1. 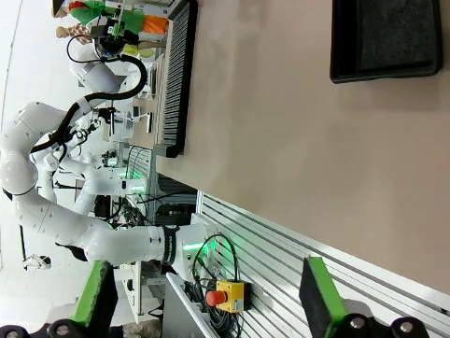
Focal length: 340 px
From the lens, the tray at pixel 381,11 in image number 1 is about two hundred ninety-six millimetres away.
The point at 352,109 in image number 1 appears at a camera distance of three hundred fifty-six millimetres.
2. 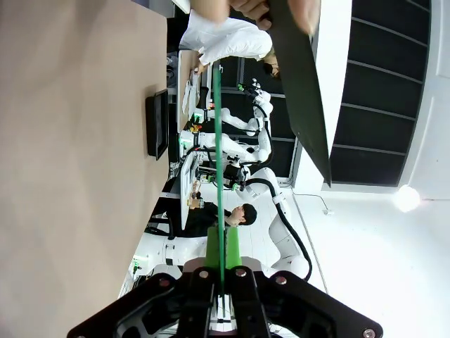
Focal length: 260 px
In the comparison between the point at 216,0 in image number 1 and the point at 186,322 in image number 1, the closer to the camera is the point at 216,0 in image number 1.
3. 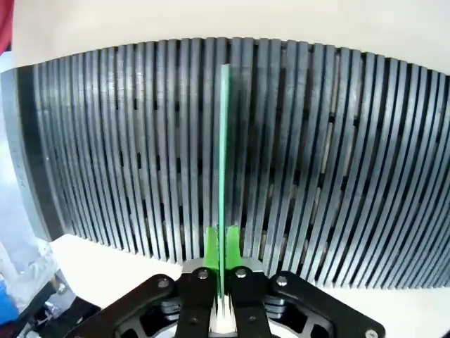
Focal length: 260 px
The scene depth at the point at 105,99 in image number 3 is one hundred sixty-two millimetres.
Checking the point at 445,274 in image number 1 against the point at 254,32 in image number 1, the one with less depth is the point at 445,274 in image number 1.
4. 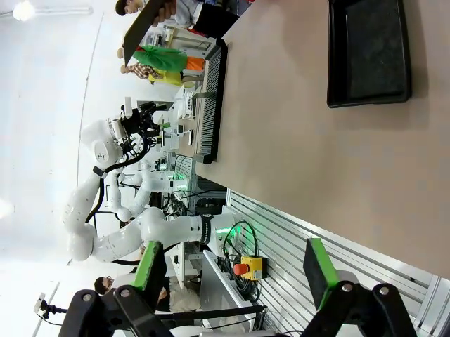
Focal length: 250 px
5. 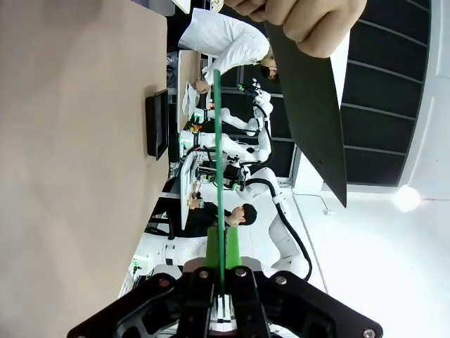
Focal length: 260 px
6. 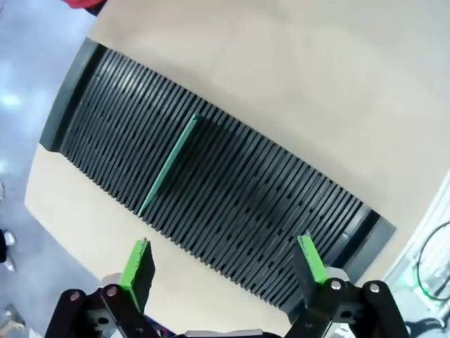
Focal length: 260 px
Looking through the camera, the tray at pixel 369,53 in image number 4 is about two hundred seventy-three millimetres away.
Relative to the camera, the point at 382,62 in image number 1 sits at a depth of three hundred one millimetres.
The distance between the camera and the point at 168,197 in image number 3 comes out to one hundred eighty millimetres.
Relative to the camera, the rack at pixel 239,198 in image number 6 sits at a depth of two hundred ninety-eight millimetres.
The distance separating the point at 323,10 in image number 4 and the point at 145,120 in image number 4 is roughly six hundred ninety-three millimetres.
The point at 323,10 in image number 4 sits three hundred seventy-one millimetres from the camera.
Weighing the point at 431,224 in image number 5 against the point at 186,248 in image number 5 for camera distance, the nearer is the point at 186,248 in image number 5.
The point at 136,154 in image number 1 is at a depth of two thousand six hundred forty-four millimetres.
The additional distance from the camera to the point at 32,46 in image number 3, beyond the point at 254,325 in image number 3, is one hundred eight millimetres.
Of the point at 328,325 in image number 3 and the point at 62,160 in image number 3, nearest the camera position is the point at 328,325 in image number 3.
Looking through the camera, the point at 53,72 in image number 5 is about two hundred forty-two millimetres away.
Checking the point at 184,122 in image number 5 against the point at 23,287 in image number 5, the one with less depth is the point at 23,287 in image number 5.
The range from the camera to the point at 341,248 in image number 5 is three thousand eight hundred four millimetres.
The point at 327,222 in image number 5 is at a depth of four thousand four hundred eleven millimetres.
